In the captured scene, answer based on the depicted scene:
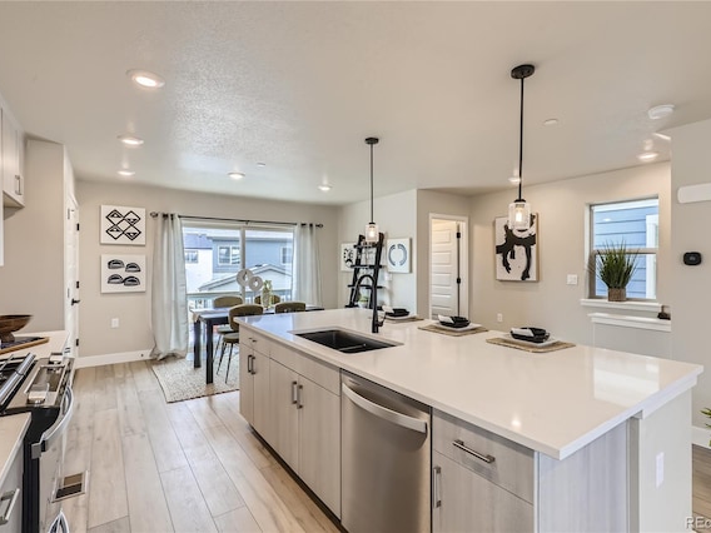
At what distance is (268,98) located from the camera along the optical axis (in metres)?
2.37

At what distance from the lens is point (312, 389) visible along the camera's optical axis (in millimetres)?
2051

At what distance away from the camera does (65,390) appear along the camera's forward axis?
1.48 m

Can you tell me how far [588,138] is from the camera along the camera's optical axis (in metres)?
3.05

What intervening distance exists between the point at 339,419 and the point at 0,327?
6.67 ft

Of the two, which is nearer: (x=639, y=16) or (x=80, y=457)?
(x=639, y=16)

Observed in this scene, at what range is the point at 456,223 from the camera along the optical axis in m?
6.00

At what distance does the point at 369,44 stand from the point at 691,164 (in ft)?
8.84

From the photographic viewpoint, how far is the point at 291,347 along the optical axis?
225 cm

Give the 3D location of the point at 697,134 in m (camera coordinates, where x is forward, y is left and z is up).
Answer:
(2.72, -2.58, 0.99)

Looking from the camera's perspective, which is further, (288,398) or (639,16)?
(288,398)

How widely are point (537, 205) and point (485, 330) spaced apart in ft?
10.4

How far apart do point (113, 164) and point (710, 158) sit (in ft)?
17.7

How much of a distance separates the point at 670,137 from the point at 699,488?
2540mm

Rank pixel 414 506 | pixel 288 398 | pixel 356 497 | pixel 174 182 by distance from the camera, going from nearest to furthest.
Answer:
pixel 414 506
pixel 356 497
pixel 288 398
pixel 174 182

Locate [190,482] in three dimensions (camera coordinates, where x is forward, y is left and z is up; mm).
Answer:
(2336, 1021, -1343)

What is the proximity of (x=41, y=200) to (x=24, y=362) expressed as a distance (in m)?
1.99

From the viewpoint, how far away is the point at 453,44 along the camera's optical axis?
5.79 ft

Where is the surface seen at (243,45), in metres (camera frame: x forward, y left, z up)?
(1.79, 0.53, 1.06)

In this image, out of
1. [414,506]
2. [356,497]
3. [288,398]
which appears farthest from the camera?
[288,398]

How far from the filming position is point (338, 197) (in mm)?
5904

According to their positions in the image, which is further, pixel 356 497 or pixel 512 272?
pixel 512 272

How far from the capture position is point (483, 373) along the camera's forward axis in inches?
59.7
